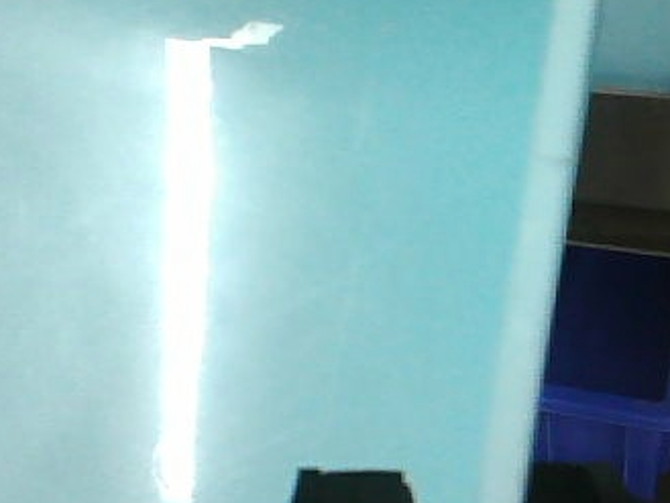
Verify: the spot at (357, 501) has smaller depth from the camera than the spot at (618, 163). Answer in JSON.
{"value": true}
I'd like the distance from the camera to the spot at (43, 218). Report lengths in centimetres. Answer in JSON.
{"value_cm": 21.9}
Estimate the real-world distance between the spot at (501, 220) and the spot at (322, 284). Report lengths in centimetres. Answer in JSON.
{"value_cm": 3.7}
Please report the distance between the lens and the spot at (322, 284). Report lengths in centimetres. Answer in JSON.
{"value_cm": 20.1}
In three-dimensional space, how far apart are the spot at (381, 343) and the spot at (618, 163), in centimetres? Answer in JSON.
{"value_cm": 30.5}
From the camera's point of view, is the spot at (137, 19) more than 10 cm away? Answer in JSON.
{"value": true}
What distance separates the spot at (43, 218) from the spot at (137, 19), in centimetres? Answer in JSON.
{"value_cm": 4.6}
